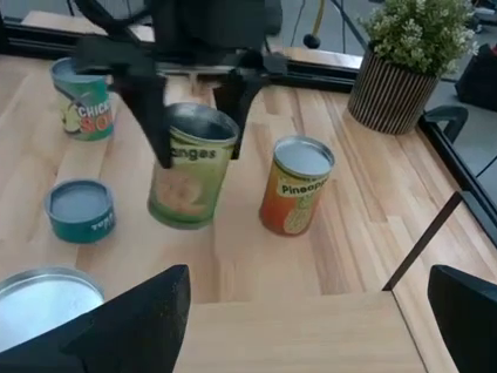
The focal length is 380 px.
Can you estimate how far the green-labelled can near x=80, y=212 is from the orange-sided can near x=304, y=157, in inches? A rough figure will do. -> 9 inches
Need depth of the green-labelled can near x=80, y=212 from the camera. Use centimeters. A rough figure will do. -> 39 centimeters
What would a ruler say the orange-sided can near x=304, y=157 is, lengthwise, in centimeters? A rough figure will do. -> 12 centimeters
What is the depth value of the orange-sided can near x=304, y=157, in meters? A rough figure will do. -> 0.41 meters
